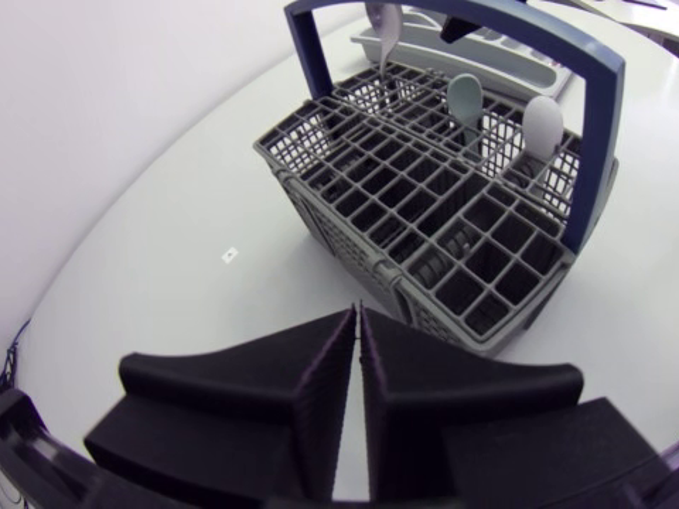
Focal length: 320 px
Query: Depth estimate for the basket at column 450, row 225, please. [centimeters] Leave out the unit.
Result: 14.6
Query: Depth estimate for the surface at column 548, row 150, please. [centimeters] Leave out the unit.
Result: 14.4
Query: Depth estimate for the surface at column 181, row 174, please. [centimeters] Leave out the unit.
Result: 48.0
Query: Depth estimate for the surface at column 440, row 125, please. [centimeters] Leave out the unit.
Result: 19.1
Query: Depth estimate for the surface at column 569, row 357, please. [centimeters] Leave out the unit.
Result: 19.1
